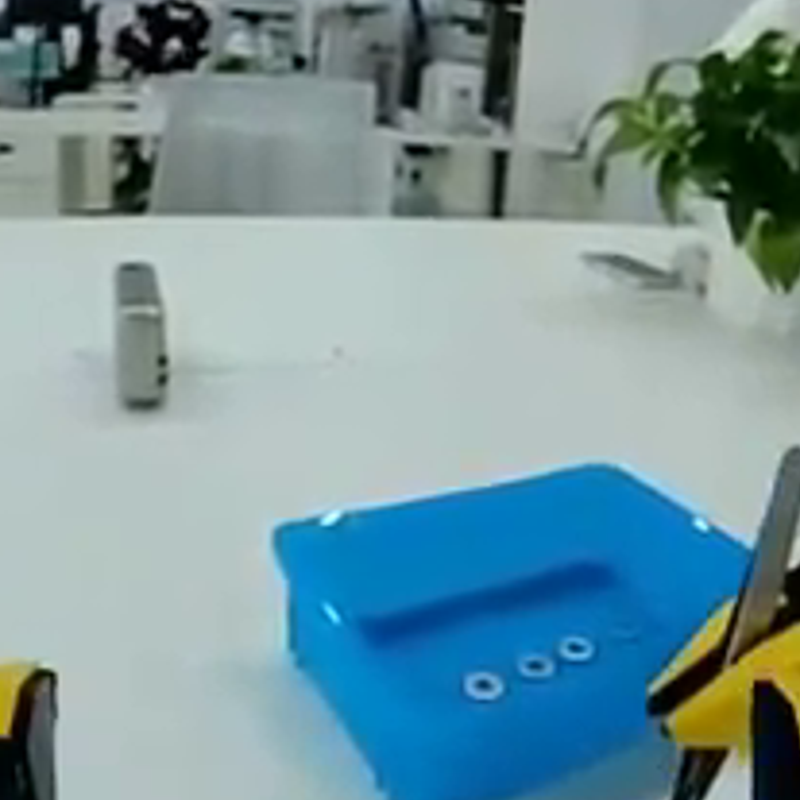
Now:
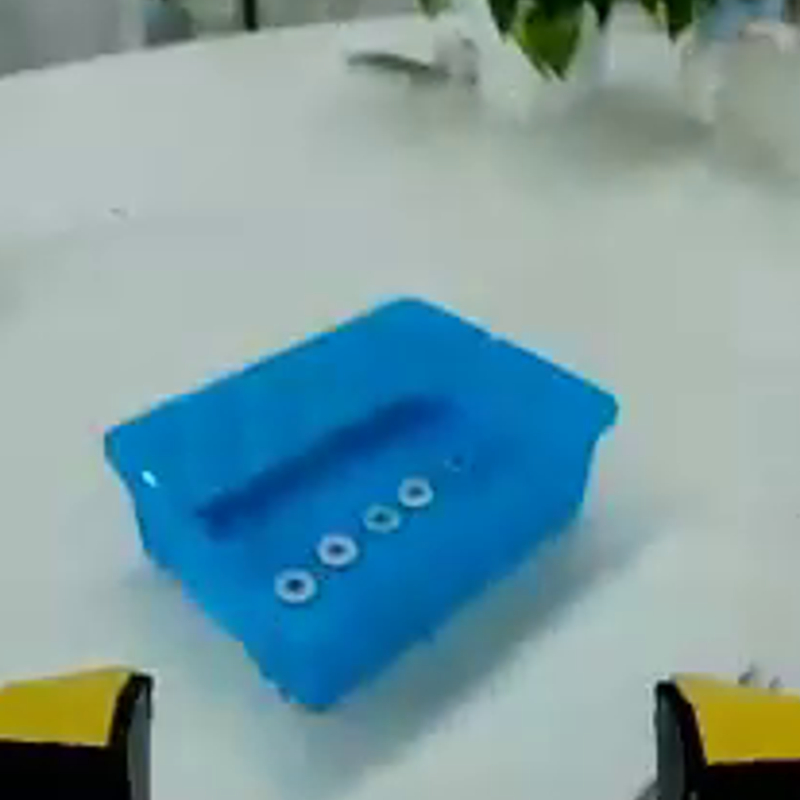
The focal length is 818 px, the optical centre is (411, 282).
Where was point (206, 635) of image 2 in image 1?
[329, 735]
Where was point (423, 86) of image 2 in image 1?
[654, 289]
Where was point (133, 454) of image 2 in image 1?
[299, 553]
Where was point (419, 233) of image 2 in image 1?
[629, 420]
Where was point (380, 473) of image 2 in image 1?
[545, 625]
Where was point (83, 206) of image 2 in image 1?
[304, 340]
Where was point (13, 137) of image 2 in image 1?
[248, 268]
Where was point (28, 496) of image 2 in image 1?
[187, 573]
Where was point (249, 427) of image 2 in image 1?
[424, 551]
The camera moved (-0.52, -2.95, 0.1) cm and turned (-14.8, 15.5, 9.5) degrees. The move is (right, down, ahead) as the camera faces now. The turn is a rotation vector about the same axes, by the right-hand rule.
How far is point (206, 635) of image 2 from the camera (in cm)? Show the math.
Same point in image 1: (329, 735)
Lens distortion: too large to triangulate
Depth by eye ≈ 26.9 cm
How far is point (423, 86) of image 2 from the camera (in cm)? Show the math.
Same point in image 1: (654, 289)
Lens distortion: too large to triangulate
Depth by eye ≈ 93.4 cm
